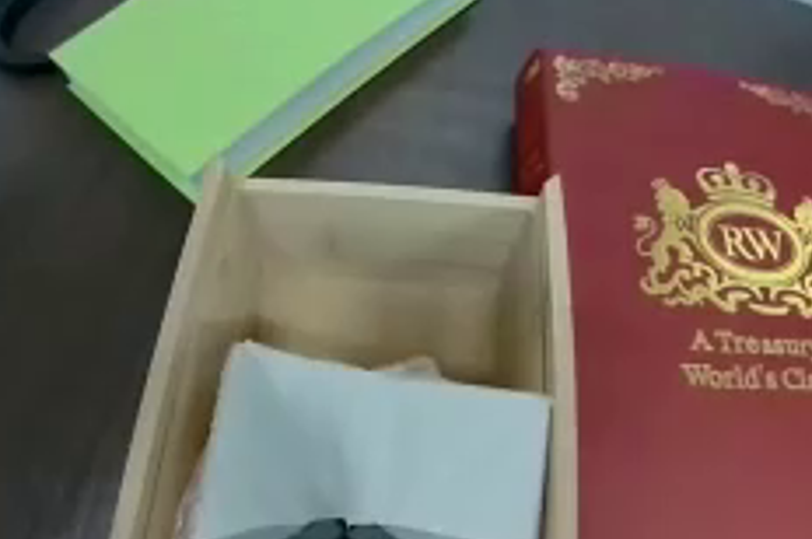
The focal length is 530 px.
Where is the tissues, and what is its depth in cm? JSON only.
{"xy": [397, 442], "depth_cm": 12.5}
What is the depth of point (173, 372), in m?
0.13
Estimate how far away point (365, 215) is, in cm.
17.9
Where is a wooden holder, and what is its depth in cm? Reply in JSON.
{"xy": [162, 414], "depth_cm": 12.7}
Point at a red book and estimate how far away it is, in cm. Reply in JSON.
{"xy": [761, 362], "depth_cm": 15.1}
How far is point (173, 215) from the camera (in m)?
0.25
